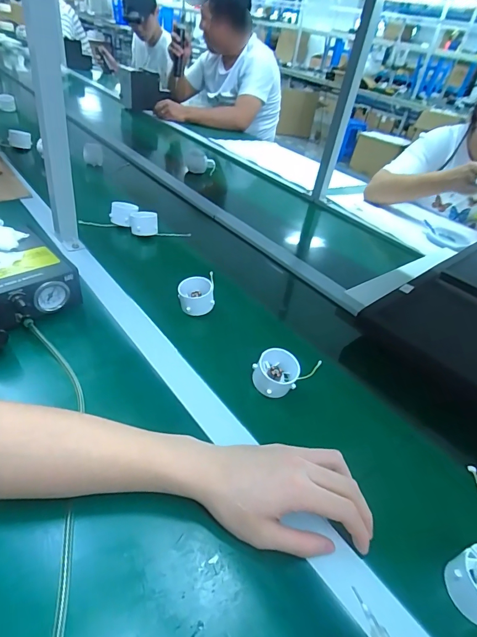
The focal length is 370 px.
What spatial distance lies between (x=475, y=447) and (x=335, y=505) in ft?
0.96

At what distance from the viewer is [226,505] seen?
1.005ft

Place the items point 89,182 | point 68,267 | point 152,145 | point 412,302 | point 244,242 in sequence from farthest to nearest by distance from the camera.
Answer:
point 152,145
point 89,182
point 244,242
point 412,302
point 68,267

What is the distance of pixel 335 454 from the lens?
353 millimetres

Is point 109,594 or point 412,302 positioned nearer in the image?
point 109,594

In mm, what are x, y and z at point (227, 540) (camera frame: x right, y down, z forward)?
(-10, 188, 316)

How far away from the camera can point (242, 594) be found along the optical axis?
0.956 feet

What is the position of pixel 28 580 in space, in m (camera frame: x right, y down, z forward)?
(-0.160, 0.200, 0.285)

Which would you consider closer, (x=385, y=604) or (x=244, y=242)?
(x=385, y=604)

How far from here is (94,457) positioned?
0.31m

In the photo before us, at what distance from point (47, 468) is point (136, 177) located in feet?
2.98

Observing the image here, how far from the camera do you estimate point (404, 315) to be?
56.9 centimetres

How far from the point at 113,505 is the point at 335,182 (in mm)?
1227

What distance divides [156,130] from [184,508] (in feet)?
4.93

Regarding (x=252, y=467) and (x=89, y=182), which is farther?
(x=89, y=182)

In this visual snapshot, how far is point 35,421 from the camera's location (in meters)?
0.32

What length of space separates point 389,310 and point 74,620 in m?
0.52

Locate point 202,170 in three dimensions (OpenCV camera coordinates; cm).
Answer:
(-10.4, -42.6, 107.8)

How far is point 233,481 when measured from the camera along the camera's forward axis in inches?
12.33

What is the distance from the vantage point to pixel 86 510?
12.65 inches

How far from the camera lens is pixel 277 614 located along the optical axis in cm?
28.6

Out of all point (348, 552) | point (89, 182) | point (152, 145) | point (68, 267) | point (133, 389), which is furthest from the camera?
point (152, 145)

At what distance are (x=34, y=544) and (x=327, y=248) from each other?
3.185ft
